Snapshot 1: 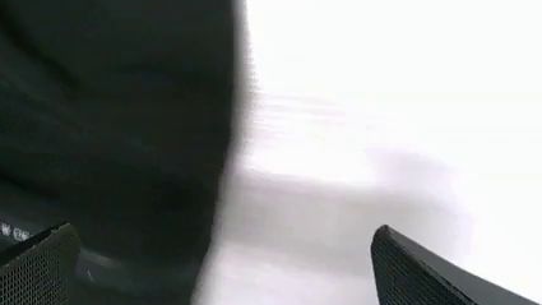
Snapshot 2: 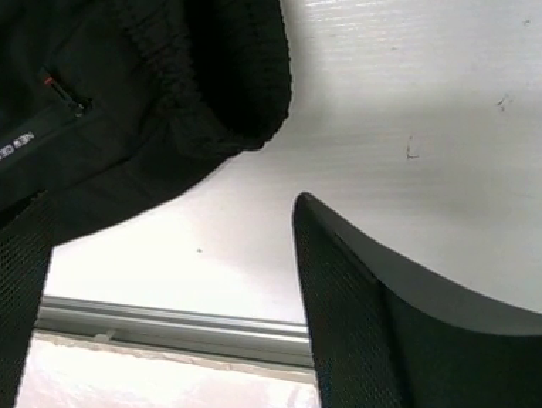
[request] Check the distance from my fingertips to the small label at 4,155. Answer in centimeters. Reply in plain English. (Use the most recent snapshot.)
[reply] The gap is 13 centimetres.
